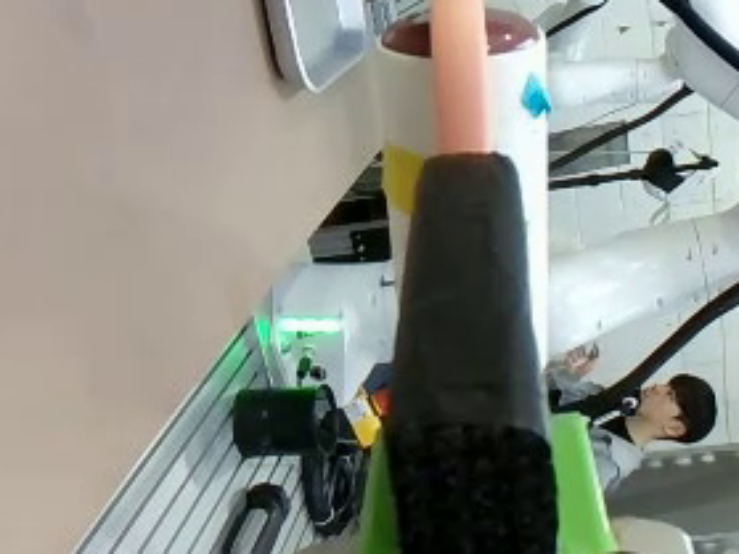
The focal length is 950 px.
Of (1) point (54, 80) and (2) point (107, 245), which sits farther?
(2) point (107, 245)

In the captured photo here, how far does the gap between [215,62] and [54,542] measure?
414mm

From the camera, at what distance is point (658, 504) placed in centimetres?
446.4

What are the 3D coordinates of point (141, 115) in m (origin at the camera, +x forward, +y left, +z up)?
(0.620, 0.153, 0.106)

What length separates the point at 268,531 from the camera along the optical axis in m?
1.05

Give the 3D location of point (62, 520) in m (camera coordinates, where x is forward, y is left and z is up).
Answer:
(0.487, 0.166, -0.130)

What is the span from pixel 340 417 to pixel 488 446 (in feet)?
3.60

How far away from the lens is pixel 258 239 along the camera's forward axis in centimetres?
81.5

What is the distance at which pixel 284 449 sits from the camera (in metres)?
1.09

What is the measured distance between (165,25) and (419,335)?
0.60 metres

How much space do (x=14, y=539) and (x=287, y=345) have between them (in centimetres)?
73.4

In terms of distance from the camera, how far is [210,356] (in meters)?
0.70

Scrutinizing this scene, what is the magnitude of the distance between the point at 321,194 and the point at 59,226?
50.2 cm

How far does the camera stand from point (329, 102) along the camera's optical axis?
105.4 centimetres

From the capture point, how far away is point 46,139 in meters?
0.51

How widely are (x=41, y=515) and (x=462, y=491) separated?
42.0cm

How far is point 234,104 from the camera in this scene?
0.78 m

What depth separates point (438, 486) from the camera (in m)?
0.10

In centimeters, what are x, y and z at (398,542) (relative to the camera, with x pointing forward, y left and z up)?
(11.1, -0.3, -3.2)
